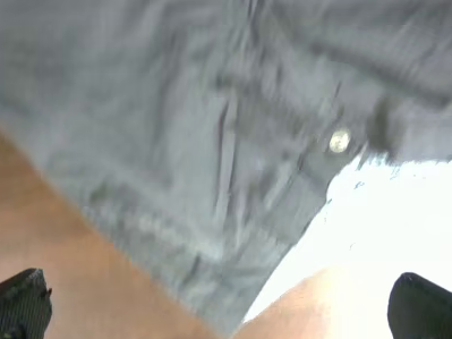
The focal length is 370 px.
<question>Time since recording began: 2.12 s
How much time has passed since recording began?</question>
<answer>2.12 seconds have passed since recording began.</answer>
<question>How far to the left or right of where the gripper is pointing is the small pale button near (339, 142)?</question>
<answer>10.7 cm to the right to line up with the small pale button near (339, 142).</answer>
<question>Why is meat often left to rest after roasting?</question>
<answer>Resting helps the meat keep its juices when it is cut.</answer>
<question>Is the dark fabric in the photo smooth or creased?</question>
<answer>Creased and wrinkled</answer>
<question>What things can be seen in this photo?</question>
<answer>Grey cloth with a button, brown surface, two black gripper tips</answer>
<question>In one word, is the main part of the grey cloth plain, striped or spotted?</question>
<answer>Plain</answer>
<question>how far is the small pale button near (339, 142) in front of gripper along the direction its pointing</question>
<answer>About 23.5 cm, forward only.</answer>
